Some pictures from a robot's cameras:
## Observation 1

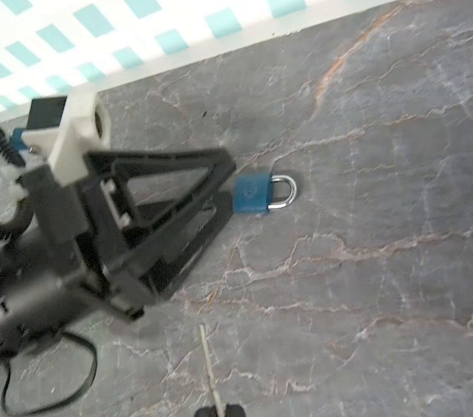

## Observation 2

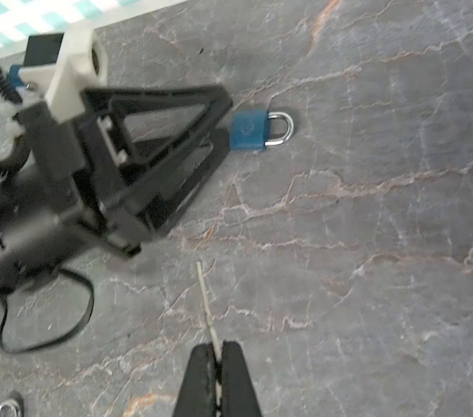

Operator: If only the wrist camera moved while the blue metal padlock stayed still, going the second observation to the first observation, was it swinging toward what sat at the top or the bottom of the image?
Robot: The top.
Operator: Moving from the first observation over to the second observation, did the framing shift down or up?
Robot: Down.
